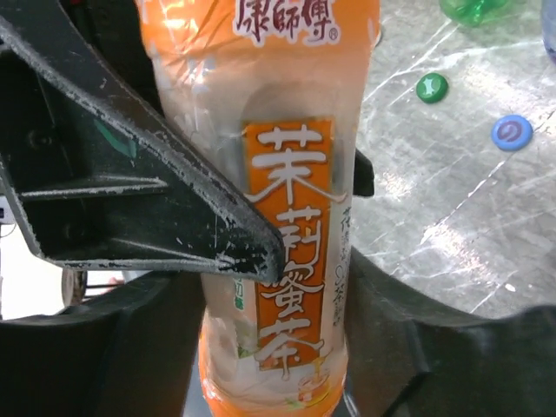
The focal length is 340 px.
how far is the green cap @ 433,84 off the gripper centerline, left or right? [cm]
16.0 cm to the right.
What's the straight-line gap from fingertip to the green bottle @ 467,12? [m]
0.321 m.
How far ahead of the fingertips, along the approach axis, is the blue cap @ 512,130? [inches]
6.6 in.
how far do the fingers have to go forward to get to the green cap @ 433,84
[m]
0.248 m.
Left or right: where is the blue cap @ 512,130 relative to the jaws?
Right.
